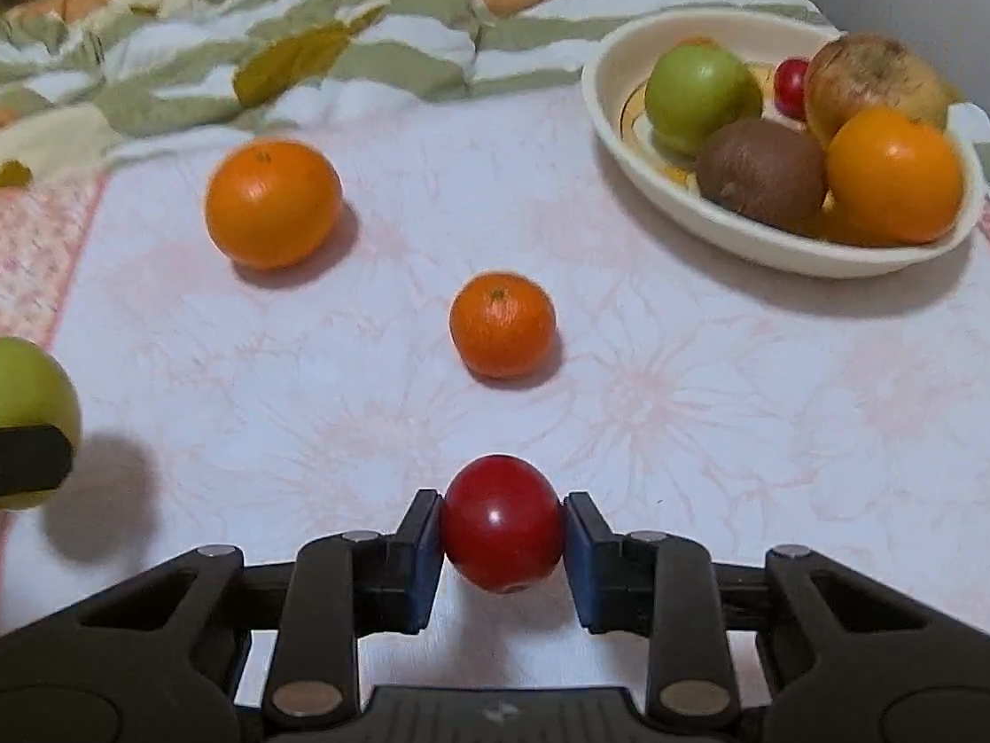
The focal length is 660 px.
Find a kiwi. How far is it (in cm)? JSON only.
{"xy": [758, 172], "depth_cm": 23.2}
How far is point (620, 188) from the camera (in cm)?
28.8
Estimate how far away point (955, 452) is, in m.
0.204
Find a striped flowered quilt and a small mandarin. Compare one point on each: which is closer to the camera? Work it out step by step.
Striped flowered quilt: pixel (225, 25), depth ≈ 78.0 cm
Small mandarin: pixel (502, 324), depth ≈ 21.6 cm
Compare the depths: 21.6 < 78.0
Answer: small mandarin
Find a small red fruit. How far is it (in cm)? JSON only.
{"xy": [792, 82], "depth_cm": 29.9}
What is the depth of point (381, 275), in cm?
26.3
